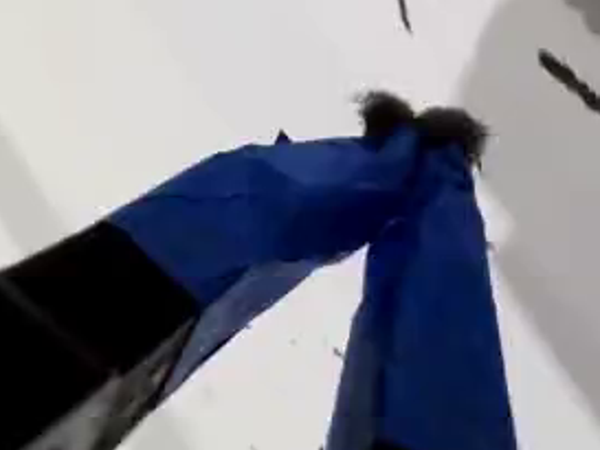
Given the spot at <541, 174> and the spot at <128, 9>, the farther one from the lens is the spot at <128, 9>.
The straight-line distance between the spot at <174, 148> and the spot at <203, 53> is 0.03 meters.
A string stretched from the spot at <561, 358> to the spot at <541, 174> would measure 0.03 meters.
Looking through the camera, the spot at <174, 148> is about 0.27 meters away.
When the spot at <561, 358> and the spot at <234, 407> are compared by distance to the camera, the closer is the spot at <561, 358>.
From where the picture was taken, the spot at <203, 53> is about 0.25 meters away.
